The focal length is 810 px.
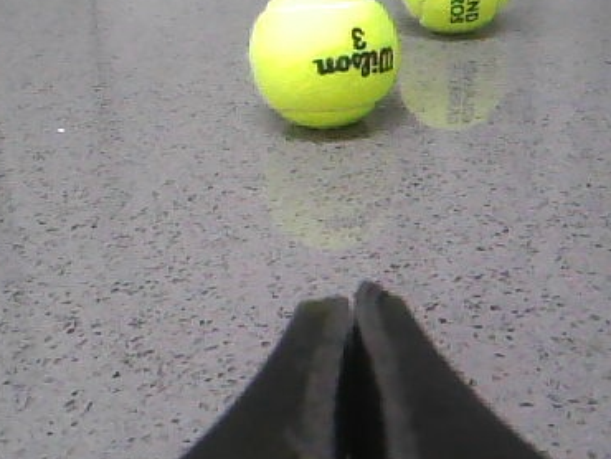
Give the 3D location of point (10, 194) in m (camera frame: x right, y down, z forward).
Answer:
(-0.120, -0.015, 0.339)

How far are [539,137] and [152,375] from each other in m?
0.207

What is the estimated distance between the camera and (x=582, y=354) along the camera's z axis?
0.229m

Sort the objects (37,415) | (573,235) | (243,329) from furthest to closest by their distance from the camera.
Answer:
(573,235) → (243,329) → (37,415)

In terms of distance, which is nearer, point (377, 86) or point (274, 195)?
point (274, 195)

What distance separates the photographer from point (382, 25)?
13.79 inches

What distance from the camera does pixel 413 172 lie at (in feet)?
1.094

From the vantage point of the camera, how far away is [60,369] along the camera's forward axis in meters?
0.240

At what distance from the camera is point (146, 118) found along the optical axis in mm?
404

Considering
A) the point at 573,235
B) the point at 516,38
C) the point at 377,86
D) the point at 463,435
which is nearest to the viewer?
the point at 463,435

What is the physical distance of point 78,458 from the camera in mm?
210

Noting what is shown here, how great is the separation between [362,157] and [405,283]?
0.097 m

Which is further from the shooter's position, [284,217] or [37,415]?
[284,217]

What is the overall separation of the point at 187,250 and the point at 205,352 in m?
0.058

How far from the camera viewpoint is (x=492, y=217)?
0.298 meters

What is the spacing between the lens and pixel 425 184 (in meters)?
0.323

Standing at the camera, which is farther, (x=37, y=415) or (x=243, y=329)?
(x=243, y=329)

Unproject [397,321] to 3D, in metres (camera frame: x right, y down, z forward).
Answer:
(0.012, 0.012, 0.109)

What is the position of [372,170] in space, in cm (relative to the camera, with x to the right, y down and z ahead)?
(2.8, -2.4, 33.6)

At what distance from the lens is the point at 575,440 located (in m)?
0.202

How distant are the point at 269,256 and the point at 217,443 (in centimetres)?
20.4

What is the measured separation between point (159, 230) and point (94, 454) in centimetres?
11.0

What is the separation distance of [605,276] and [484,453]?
0.200m
